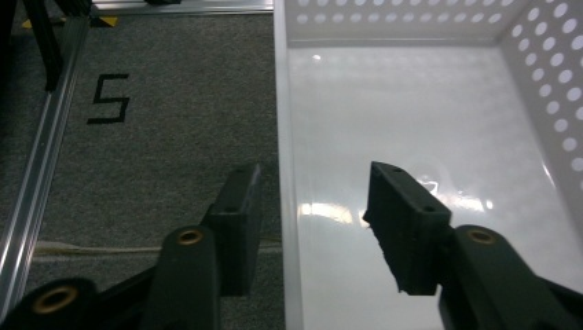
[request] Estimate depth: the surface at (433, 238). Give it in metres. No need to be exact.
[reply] around 0.08 m
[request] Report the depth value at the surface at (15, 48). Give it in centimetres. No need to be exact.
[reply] around 109 cm
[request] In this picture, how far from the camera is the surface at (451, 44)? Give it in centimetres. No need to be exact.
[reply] around 26 cm
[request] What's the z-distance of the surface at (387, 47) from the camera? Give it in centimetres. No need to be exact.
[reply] around 26 cm
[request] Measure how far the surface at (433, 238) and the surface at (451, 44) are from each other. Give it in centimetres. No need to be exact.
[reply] around 25 cm
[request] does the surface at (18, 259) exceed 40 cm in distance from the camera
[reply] yes
